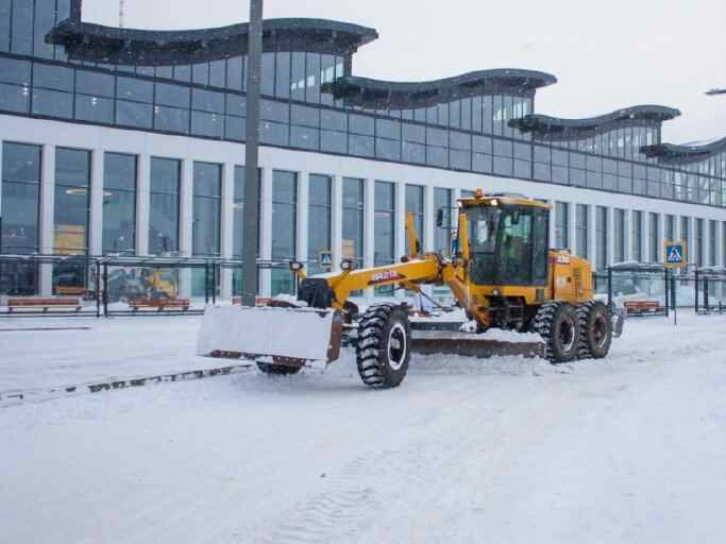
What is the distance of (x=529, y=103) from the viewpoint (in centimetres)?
5569

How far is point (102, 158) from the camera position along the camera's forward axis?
39421 millimetres

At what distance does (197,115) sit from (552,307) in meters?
32.9

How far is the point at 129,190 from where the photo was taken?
40.7 metres

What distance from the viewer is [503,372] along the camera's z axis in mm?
12820

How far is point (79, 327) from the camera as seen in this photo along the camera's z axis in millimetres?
23797

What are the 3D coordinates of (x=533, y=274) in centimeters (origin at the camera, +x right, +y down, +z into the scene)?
(319, 5, 1457)

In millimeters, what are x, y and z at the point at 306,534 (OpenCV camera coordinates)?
(-327, 1543, 4665)

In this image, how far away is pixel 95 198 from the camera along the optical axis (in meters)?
39.3

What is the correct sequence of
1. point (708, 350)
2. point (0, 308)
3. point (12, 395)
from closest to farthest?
point (12, 395), point (708, 350), point (0, 308)

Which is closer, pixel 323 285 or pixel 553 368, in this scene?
pixel 323 285

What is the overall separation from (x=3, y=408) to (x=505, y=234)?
8.47 m

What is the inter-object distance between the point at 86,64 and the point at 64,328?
22351 mm

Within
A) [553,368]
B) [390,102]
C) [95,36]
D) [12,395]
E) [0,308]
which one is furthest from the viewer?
[390,102]

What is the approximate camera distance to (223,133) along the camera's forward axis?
4383 cm

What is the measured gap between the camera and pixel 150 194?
41117 mm

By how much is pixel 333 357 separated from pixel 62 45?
36425 mm

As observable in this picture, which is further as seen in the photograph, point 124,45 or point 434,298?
point 124,45

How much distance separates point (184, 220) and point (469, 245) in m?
30.2

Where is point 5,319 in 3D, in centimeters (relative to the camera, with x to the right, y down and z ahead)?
(-1228, 164, 2836)

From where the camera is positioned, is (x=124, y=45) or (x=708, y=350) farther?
(x=124, y=45)

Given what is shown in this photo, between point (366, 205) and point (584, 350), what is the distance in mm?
33126

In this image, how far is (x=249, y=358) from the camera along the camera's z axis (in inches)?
416
